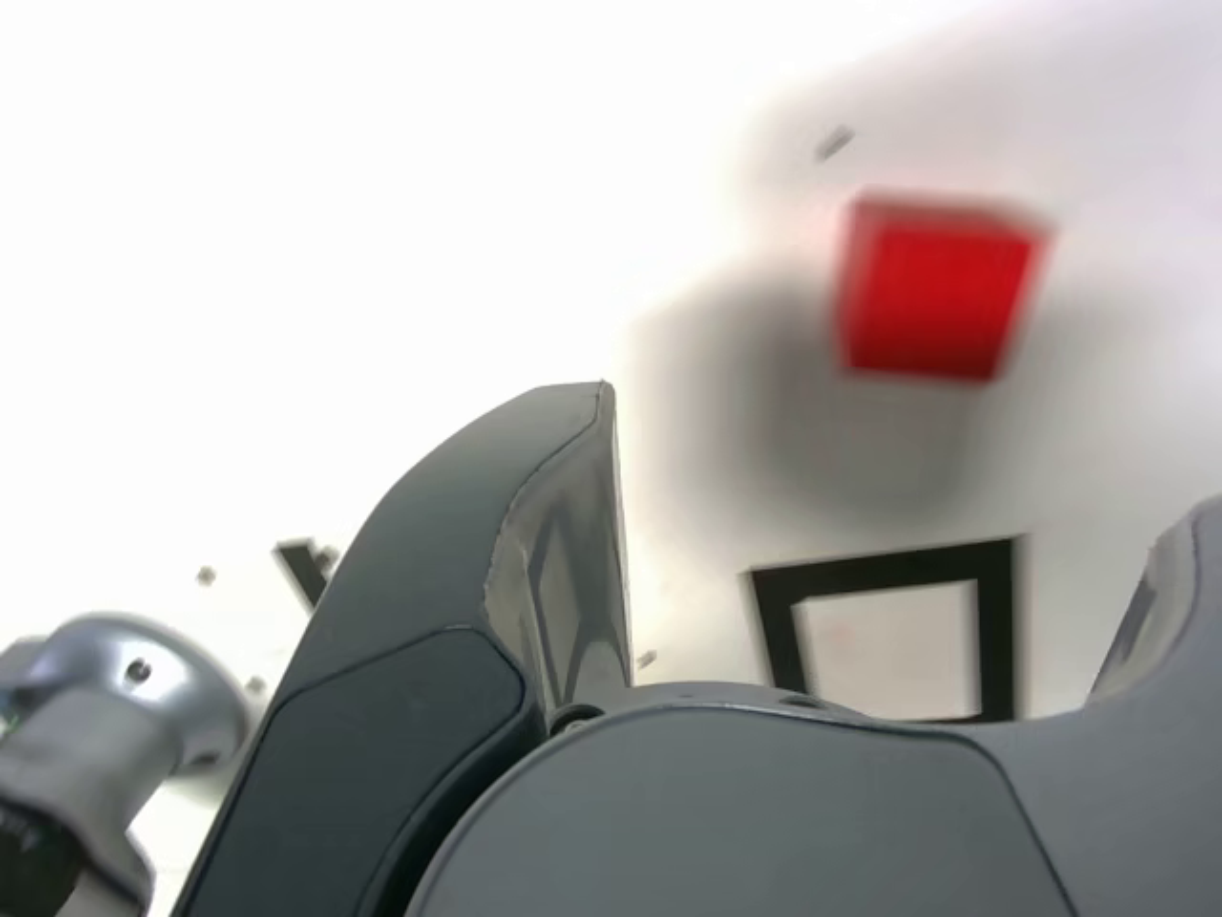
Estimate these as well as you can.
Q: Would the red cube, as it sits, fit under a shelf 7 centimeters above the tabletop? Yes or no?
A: yes
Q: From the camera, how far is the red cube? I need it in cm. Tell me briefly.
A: The red cube sits 18.2 centimeters from the camera.
